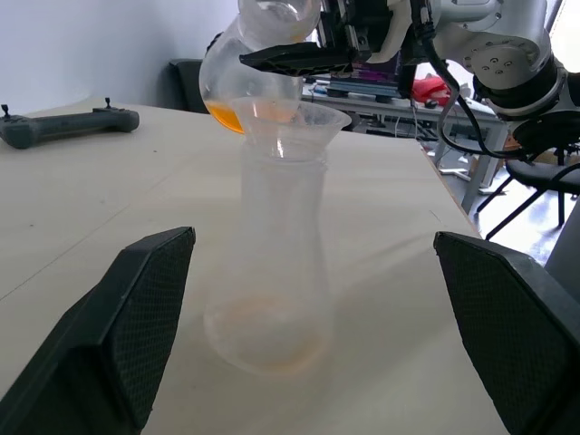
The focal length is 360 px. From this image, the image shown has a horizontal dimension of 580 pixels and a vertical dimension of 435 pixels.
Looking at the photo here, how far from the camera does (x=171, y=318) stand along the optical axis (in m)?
0.082

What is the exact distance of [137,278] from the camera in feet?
0.217

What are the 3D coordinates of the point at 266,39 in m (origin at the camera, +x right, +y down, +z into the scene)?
(-0.016, -0.137, 0.269)

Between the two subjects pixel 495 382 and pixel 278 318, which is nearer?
pixel 495 382

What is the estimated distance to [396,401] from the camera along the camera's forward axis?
197mm

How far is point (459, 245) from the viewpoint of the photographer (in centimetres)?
8.8

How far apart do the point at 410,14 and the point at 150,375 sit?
28.0 cm

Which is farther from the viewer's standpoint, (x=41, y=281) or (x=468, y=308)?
(x=41, y=281)

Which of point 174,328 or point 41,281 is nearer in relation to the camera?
point 174,328

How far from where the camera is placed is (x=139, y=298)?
0.065 m

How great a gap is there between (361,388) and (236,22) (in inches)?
10.95

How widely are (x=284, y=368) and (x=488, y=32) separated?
288 mm

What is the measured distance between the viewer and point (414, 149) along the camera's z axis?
0.728m

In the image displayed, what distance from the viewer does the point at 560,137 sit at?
33.8cm

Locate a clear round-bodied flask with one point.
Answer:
(234, 83)

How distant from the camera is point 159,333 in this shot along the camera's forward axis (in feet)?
0.240

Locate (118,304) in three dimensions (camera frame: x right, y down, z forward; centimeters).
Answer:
(-2.9, 1.4, 6.1)

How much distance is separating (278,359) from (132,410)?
0.161 m
